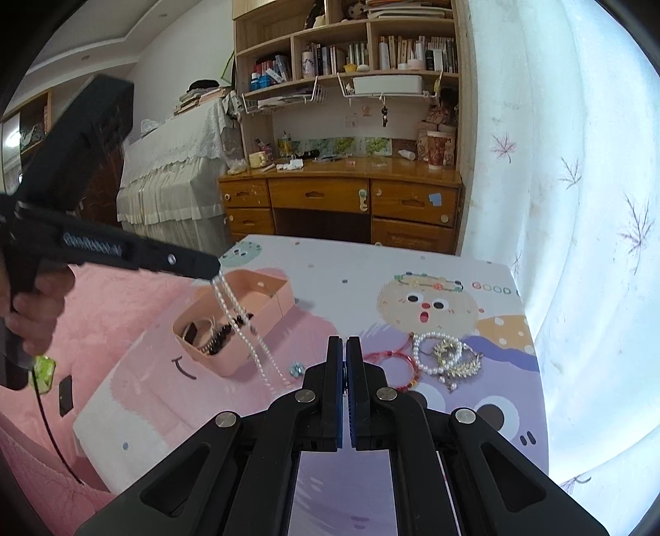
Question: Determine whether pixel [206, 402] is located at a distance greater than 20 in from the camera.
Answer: No.

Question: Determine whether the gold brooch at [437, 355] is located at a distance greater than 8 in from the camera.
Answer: Yes.

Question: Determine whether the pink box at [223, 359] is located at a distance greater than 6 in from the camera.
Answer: Yes.

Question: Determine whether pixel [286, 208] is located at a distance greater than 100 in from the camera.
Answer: No.

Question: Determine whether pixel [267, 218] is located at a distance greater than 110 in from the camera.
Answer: No.

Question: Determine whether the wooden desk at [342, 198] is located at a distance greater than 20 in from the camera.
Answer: Yes.

